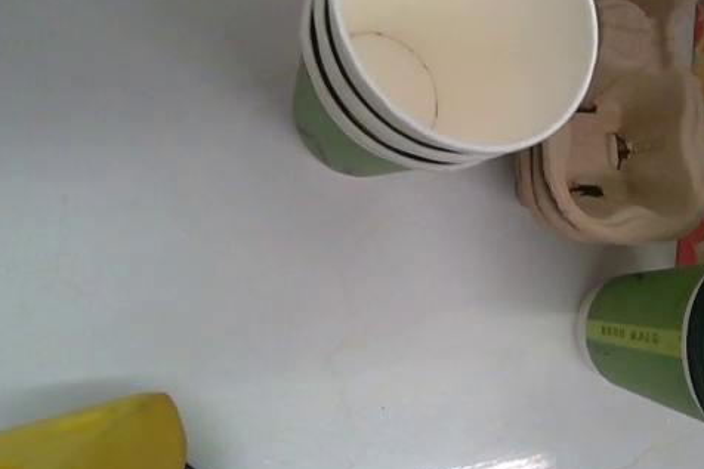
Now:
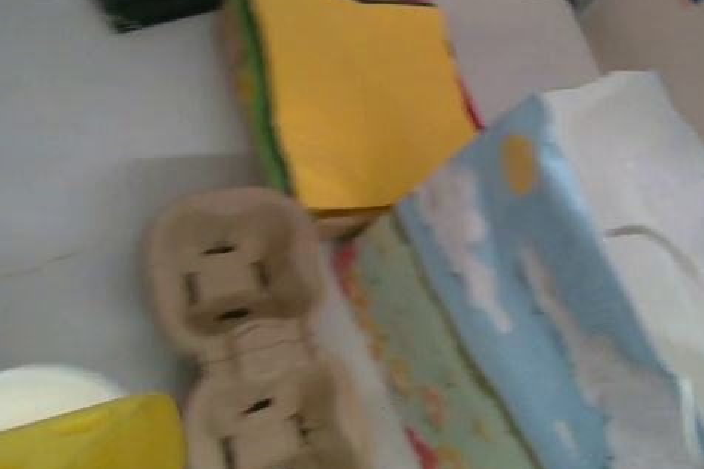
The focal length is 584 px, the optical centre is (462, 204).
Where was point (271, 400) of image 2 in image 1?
[596, 108]
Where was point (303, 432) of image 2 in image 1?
[623, 153]
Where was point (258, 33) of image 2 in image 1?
out of view
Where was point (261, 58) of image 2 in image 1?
out of view
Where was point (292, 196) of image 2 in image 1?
out of view
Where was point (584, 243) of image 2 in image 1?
out of view
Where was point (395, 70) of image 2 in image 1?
out of view
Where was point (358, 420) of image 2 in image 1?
[701, 150]
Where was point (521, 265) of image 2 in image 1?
out of view
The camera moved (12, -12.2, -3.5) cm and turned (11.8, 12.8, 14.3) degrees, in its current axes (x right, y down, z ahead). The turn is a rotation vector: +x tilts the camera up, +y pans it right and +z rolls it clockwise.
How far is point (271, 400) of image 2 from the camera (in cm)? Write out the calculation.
Match in image 1: (596, 108)
Lens distortion: small
Without the rotation = (596, 108) rotated by (-11.8, -12.8, -14.3) degrees = (451, 216)
Parallax in y = 216 - 400 = -184 px
Pixels from centre = 216 - 204 = 12 px
Depth = (focal length · move down - pixels from centre · move ahead) / parallax = (584 · (-12.2) - 12 · (-3.5)) / (-184) = (-7124.8 - (-42)) / (-184) = -7082.8 / (-184) = 38.5 cm
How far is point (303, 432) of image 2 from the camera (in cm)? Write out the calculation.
Match in image 1: (623, 153)
Lens distortion: small
Without the rotation = (623, 153) rotated by (-11.8, -12.8, -14.3) degrees = (487, 252)
Parallax in x = 487 - 303 = 184 px
Pixels from centre = 487 - 462 = 25 px
Depth = (focal length · move right - pixels from centre · move ahead) / parallax = (584 · 12 - 25 · (-3.5)) / 184 = (7008 - (-87.5)) / 184 = 7095.5 / 184 = 38.6 cm
